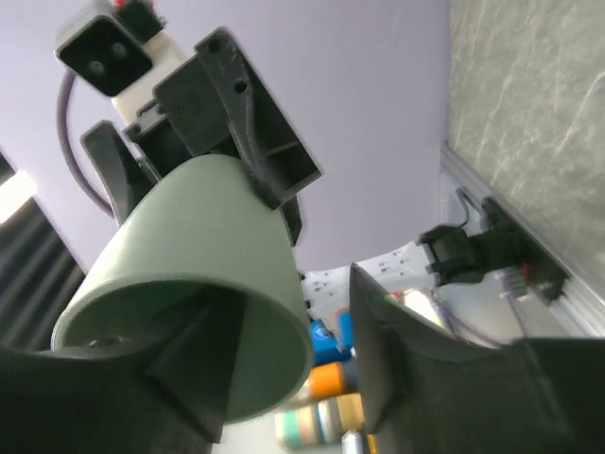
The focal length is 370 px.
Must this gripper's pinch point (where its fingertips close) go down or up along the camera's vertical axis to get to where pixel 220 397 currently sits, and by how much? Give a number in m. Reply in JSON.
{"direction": "down", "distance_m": 0.032}

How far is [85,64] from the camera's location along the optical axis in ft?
0.718

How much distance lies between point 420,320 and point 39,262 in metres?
3.009

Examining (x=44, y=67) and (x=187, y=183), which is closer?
(x=187, y=183)

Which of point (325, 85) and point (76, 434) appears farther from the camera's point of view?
point (325, 85)

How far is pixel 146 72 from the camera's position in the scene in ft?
0.770

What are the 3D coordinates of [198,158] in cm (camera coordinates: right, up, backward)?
(-5.3, 3.2, -17.6)

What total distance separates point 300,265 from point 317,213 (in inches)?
6.49

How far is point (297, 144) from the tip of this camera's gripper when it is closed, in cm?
9.4

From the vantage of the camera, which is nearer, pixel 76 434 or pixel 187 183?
pixel 76 434

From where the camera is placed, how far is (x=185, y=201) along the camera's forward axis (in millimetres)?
132

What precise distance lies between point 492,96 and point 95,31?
535mm

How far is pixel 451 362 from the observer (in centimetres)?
4.1

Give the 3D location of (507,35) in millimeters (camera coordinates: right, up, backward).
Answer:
(260, 249, -482)

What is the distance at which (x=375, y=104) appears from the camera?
2.352ft

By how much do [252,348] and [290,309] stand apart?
0.042m

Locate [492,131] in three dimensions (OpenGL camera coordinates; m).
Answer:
(0.287, 0.146, -0.576)

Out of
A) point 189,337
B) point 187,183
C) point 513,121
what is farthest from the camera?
point 513,121

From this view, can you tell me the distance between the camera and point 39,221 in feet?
8.288

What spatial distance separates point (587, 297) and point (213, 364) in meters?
0.500

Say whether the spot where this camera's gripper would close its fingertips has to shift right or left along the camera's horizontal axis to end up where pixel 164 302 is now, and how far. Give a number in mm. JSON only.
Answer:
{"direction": "left", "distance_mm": 46}

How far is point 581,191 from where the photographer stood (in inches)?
16.30

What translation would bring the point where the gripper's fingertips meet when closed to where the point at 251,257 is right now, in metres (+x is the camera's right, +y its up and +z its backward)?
(-0.013, 0.008, 0.033)

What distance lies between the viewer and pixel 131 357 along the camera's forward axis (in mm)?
57

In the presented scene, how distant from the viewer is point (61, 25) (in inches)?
23.02

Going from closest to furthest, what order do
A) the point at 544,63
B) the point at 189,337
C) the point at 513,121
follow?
the point at 189,337
the point at 544,63
the point at 513,121

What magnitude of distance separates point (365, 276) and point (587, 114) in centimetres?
39.5
